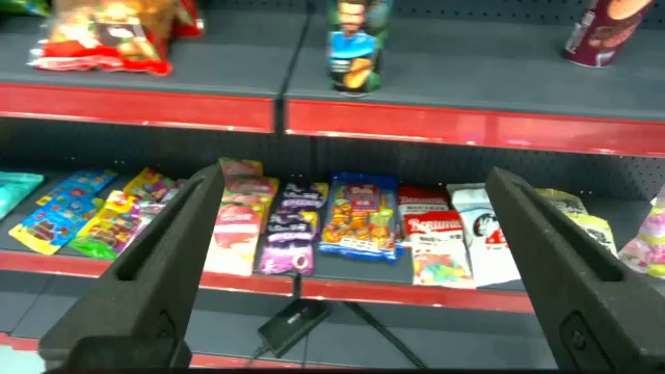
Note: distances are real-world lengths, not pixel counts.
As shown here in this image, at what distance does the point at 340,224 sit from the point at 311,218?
7.0 centimetres

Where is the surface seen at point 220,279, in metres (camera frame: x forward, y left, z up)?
(0.683, 0.225, -0.171)

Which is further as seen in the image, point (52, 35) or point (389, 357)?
point (389, 357)

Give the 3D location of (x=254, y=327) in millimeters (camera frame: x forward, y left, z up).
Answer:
(971, 225, -379)

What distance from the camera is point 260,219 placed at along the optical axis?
726 mm

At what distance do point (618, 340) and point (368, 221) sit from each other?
2.177ft

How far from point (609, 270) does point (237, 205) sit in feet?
2.389

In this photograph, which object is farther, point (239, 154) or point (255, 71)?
point (239, 154)

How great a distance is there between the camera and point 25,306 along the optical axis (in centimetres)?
107.5

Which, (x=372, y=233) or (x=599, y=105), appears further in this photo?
(x=372, y=233)

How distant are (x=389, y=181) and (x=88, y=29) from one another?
61.7 cm

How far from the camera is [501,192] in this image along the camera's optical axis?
121 millimetres

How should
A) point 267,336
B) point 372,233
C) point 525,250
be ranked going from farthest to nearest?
point 267,336, point 372,233, point 525,250

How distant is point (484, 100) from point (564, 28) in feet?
1.059

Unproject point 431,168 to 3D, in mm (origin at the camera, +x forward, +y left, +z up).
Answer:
(827, -239, 62)

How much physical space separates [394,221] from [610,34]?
0.462 metres

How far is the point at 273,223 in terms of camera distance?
0.746 m

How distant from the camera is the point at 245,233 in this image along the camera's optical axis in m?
0.708

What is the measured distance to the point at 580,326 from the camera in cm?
8.0

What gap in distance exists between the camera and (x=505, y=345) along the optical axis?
3.233ft

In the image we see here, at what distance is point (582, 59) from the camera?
1.537 feet

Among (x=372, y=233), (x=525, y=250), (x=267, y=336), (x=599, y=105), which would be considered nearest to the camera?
(x=525, y=250)

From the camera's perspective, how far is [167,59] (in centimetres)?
45.7
